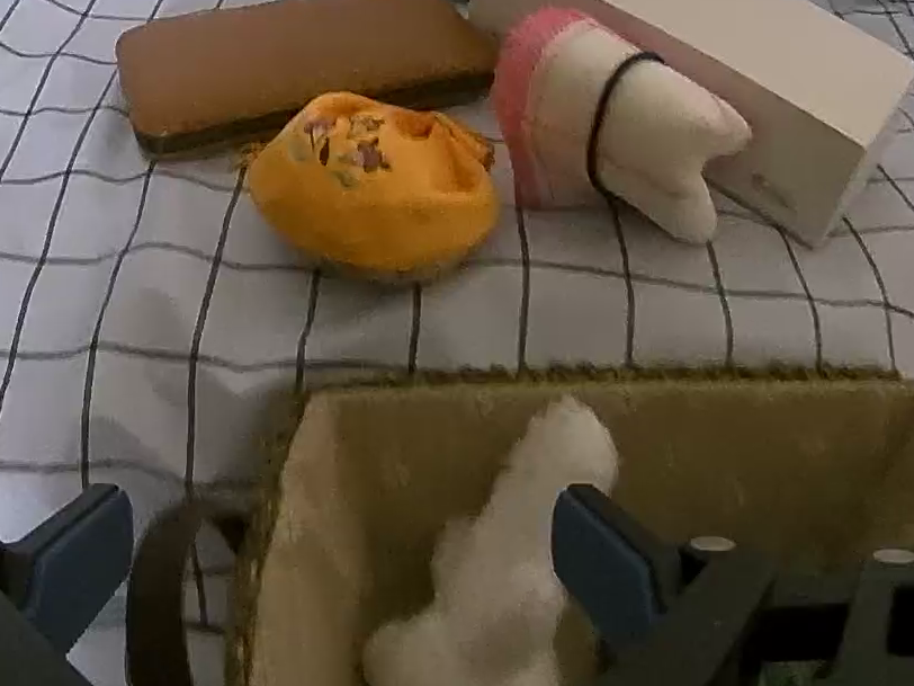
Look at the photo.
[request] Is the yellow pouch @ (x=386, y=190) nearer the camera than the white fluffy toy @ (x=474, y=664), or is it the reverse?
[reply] white fluffy toy
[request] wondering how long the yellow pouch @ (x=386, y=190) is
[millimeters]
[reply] 78
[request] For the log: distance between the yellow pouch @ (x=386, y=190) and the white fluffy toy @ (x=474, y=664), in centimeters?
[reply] 13.4
